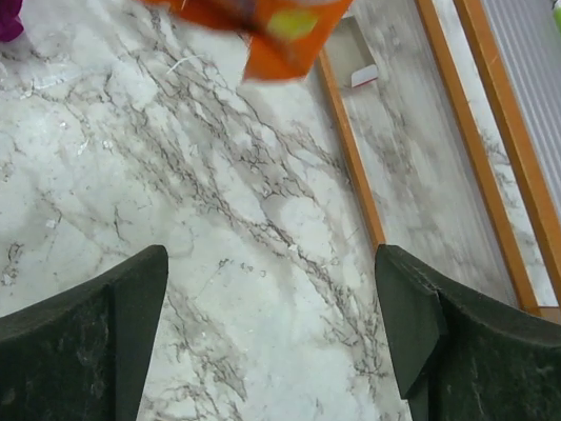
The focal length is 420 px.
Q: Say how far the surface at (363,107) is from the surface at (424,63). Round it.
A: around 0.12 meters
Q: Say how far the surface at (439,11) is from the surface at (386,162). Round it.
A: around 0.24 meters
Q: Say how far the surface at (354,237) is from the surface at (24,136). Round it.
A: around 0.29 meters
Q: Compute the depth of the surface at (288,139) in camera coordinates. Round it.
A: around 0.39 meters
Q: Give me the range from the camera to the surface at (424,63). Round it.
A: around 0.48 meters
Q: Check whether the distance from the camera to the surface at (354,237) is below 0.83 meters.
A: yes
